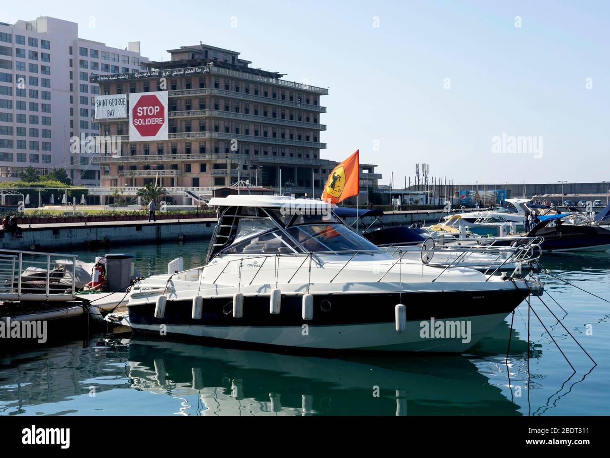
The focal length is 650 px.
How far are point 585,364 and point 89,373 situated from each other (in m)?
9.96

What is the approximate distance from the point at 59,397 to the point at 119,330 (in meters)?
5.16

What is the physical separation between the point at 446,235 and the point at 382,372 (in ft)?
77.0

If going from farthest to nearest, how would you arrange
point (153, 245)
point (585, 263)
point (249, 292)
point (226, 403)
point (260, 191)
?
1. point (260, 191)
2. point (153, 245)
3. point (585, 263)
4. point (249, 292)
5. point (226, 403)

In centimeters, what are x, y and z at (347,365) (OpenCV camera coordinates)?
(84, 270, 1285)

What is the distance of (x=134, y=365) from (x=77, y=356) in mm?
1547

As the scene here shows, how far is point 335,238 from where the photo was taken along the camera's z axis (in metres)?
14.7

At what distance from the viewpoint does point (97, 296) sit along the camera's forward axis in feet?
58.3

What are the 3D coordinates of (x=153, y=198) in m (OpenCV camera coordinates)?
(-16.71, -3.33, 71.39)

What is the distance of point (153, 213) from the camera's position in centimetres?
5333

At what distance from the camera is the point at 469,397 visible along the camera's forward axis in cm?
1132

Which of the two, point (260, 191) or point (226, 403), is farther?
point (260, 191)

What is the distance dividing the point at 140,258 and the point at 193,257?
9.77ft

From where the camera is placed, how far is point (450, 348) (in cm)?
1309

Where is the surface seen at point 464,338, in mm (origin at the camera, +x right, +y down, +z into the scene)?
(3138, 2167, 12801)

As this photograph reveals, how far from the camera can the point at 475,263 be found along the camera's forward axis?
20.0 metres

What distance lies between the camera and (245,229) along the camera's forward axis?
50.6 ft

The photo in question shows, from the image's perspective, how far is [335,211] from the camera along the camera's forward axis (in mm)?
23796

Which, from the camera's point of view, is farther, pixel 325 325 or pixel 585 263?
pixel 585 263

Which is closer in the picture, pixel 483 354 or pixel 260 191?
pixel 483 354

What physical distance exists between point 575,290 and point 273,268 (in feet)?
44.9

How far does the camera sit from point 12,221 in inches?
1503

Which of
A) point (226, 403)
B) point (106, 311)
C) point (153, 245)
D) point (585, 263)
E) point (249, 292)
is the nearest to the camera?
point (226, 403)
